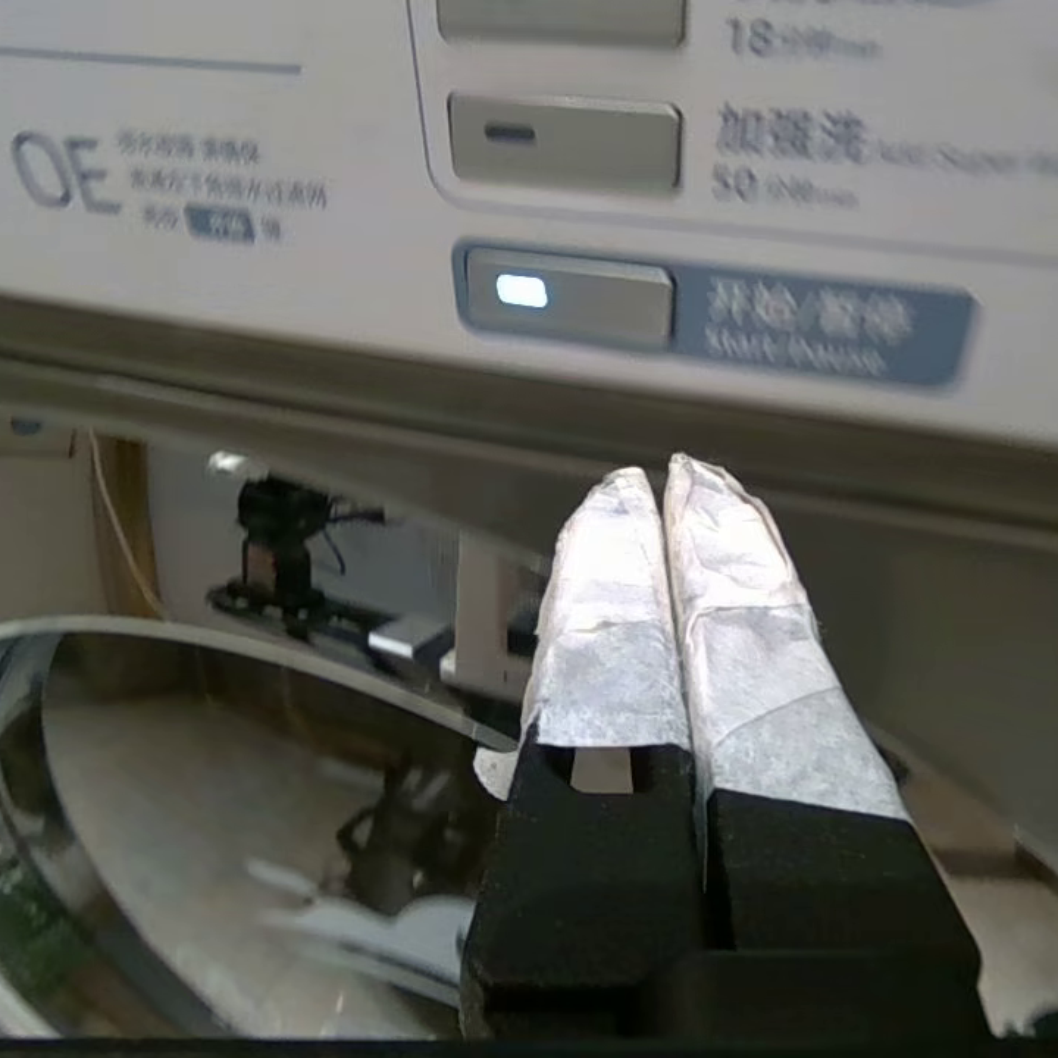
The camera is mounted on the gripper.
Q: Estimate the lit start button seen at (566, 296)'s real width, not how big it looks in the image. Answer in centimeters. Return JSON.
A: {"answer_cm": 1.2}
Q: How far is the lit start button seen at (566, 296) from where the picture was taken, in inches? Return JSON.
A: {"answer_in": 5.2}
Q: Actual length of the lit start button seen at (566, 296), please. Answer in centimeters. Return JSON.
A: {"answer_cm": 3.0}
